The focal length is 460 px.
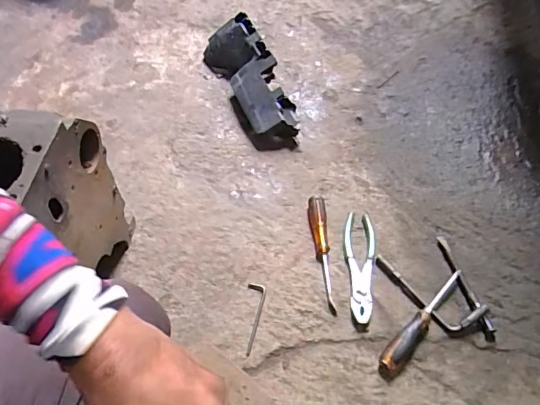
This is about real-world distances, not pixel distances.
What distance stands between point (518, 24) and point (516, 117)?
1.028 ft

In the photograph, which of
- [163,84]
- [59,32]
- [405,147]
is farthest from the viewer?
[59,32]

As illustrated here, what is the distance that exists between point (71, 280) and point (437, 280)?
0.646 metres

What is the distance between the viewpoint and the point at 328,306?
74.0cm

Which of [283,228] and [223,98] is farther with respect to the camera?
[223,98]

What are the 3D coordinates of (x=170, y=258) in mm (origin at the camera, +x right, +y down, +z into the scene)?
(-167, 94, 760)

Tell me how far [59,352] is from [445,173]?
2.639ft

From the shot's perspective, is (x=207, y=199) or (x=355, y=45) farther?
(x=355, y=45)

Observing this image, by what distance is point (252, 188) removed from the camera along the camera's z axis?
85.7 cm

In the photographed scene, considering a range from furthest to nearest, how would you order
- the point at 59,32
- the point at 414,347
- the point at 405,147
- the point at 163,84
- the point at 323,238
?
the point at 59,32, the point at 163,84, the point at 405,147, the point at 323,238, the point at 414,347

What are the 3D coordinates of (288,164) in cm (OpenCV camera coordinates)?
(3.6, -7.5, 89.7)

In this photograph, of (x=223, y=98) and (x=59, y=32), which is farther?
(x=59, y=32)

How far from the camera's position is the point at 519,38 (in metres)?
1.136

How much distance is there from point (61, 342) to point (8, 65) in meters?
1.077

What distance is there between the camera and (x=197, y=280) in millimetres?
748

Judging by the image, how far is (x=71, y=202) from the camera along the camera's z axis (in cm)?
54.7

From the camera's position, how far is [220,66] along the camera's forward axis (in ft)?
3.435

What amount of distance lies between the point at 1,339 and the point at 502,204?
0.824 m

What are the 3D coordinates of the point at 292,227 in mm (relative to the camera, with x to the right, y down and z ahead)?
(39, 45, 815)

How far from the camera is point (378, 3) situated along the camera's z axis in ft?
3.952

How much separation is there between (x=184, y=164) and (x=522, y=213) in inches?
24.62

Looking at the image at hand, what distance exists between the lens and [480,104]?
100.3 centimetres

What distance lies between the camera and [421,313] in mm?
721
